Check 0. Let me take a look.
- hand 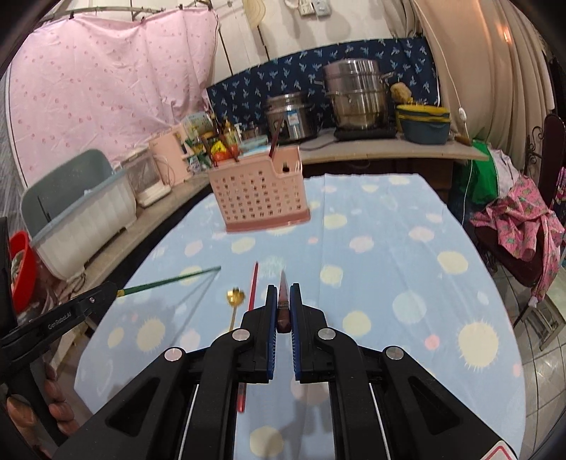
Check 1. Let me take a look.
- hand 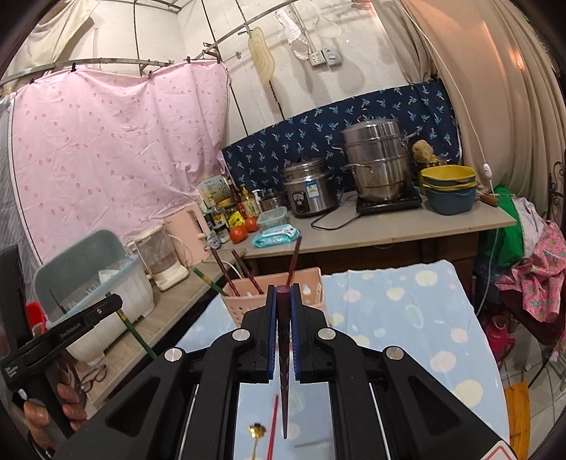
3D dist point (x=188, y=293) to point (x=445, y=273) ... 75.7 centimetres
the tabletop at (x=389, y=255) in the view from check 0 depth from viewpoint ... 30.8 centimetres
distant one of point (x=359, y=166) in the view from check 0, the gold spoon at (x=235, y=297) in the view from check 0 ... point (x=359, y=166) in the view from check 0
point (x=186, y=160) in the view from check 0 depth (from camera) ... 87.1 centimetres
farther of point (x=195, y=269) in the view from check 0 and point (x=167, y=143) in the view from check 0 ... point (x=167, y=143) in the view from check 0
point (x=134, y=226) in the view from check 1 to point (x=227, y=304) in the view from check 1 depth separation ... 41.5 centimetres
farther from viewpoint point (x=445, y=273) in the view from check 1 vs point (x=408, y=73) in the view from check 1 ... point (x=408, y=73) in the view from check 1
